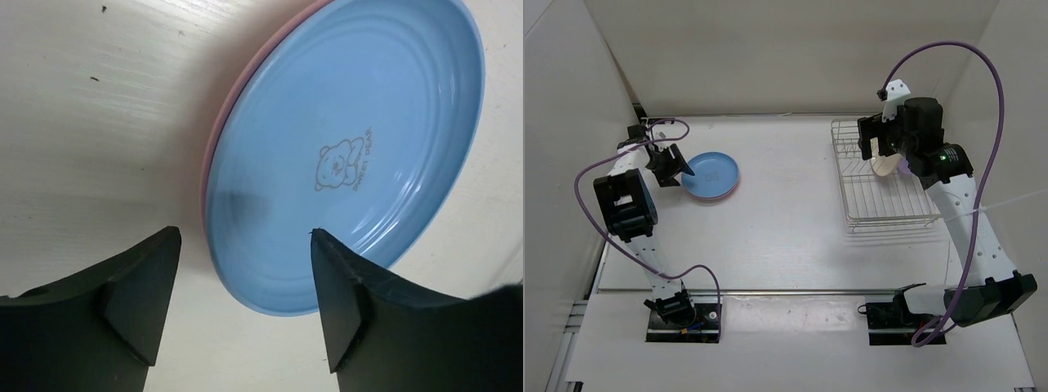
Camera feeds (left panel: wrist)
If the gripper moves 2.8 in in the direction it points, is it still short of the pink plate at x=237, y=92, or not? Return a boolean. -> False
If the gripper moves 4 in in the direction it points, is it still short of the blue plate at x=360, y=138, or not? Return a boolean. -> False
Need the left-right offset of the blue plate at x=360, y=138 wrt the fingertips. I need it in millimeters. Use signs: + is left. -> -71
